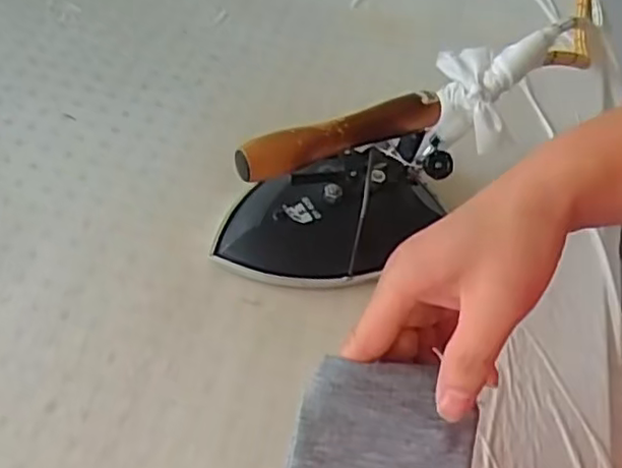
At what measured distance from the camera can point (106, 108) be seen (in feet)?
2.204

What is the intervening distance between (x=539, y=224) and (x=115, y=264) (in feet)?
1.169

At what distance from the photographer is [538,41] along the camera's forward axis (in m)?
0.558

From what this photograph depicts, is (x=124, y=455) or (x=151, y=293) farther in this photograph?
(x=151, y=293)

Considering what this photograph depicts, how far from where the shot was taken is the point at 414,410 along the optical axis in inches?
13.71

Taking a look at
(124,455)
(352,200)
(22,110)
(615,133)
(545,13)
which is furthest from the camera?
(545,13)

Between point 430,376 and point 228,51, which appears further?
point 228,51

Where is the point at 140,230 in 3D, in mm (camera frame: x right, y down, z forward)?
(-149, -3, 579)

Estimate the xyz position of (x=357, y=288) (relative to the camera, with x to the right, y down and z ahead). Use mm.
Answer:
(37, 44, 536)

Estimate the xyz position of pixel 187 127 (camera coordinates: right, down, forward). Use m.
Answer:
(-0.124, -0.106, 0.663)

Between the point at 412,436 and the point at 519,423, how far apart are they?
6.50 inches

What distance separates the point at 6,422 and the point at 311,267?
0.249 meters

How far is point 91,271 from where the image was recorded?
21.28 inches

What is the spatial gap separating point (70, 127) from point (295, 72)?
0.781 feet

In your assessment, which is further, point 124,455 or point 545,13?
point 545,13

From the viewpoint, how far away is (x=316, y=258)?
0.544 meters

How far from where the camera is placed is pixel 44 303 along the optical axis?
20.38 inches

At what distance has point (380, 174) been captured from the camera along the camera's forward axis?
1.910 feet

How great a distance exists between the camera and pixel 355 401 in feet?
1.134

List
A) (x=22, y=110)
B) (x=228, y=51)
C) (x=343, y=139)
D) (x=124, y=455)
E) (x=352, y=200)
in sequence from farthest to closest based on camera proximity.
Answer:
(x=228, y=51), (x=22, y=110), (x=352, y=200), (x=343, y=139), (x=124, y=455)

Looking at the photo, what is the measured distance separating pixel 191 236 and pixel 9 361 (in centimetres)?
17.5

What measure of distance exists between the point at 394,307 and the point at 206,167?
0.344m

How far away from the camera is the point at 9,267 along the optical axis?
54.2 cm
